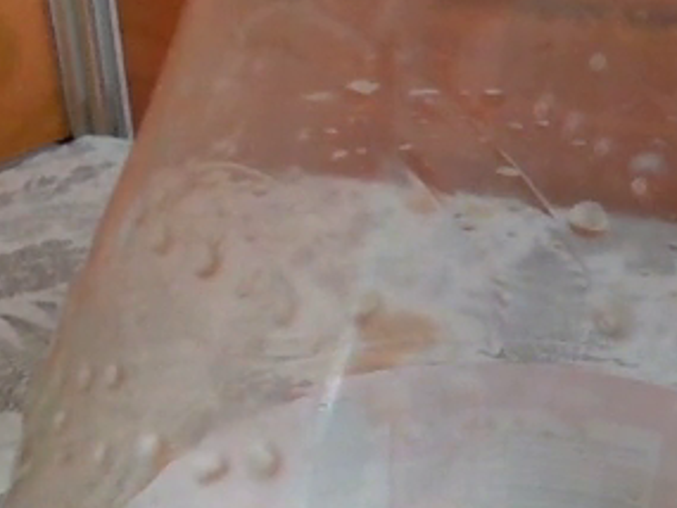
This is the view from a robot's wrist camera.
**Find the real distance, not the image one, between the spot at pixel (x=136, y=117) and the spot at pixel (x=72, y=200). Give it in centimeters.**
19.5 centimeters

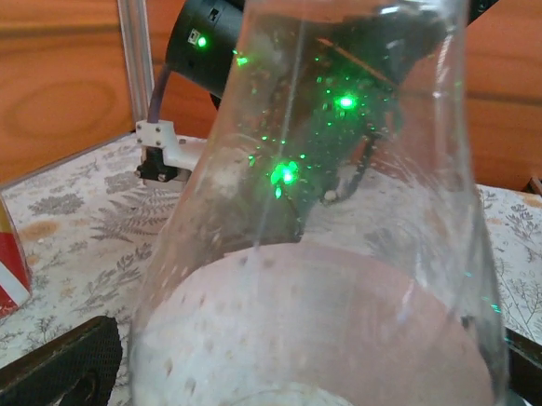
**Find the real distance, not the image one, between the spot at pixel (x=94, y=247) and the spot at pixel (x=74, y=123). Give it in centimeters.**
35.2 centimeters

